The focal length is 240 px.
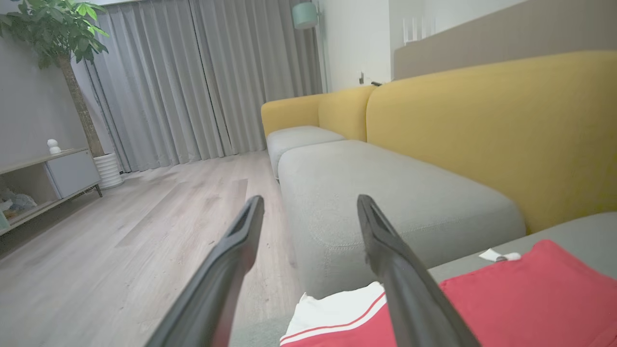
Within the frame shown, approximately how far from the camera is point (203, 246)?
47.49 inches

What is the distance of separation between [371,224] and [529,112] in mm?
746

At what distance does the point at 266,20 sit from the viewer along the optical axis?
3.064m

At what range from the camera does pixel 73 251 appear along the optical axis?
4.281 feet

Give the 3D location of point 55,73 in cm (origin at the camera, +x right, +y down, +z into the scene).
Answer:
(-260.6, -113.0, 226.3)

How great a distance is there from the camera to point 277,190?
1827 mm

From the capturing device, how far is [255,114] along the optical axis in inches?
132.97

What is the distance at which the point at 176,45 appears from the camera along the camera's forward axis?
293.6 centimetres

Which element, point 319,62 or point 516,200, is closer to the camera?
point 516,200

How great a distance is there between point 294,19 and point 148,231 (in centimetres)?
270.7

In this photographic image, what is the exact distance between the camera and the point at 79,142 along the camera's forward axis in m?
2.464

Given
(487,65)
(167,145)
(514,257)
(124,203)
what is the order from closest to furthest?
(514,257)
(487,65)
(124,203)
(167,145)

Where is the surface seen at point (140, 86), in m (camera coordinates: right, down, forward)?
(-2.181, -1.271, 2.986)

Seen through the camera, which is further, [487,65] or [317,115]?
[317,115]

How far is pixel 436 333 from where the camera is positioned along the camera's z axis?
0.171 ft

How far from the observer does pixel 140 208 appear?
183.5cm

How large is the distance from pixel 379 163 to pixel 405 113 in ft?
1.133

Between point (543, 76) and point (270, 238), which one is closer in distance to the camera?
point (543, 76)

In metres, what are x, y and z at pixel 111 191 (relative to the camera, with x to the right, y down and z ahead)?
(-2.116, 0.081, 2.461)

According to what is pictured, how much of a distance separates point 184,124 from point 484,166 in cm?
346.3

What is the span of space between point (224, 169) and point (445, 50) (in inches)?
89.86

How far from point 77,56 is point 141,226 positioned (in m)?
1.964

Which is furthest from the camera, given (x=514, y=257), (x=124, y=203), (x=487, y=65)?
(x=124, y=203)
